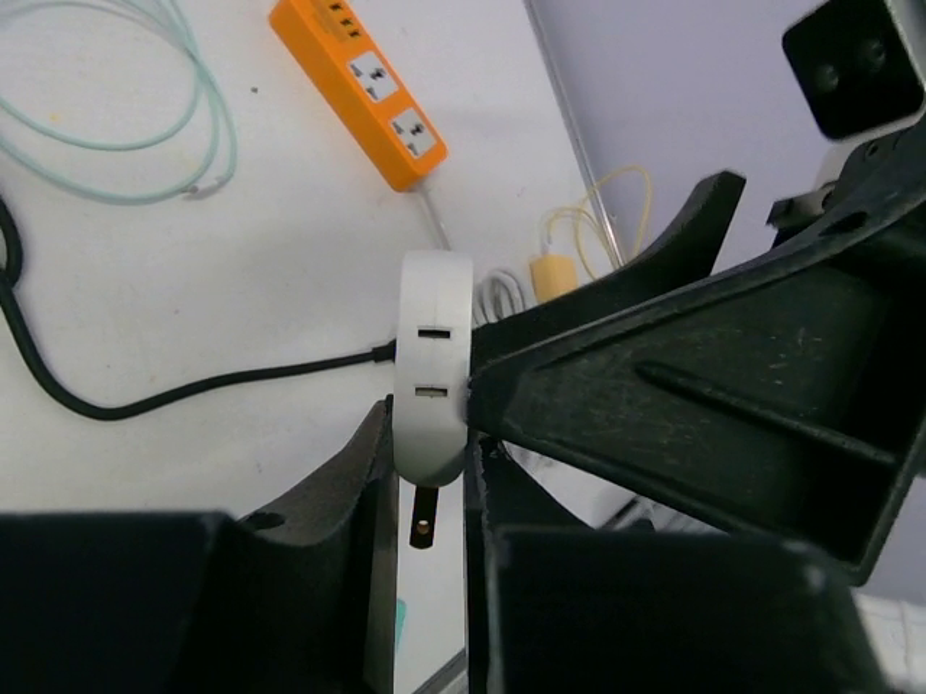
Question: If the image is covered over from the bottom upward, is the white plug hidden before the orange power strip? Format: JSON
Answer: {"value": "yes"}

Question: If a horizontal line swept down the image from its top edge, which would it touch first, the orange power strip or the white plug? Format: JSON
Answer: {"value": "the orange power strip"}

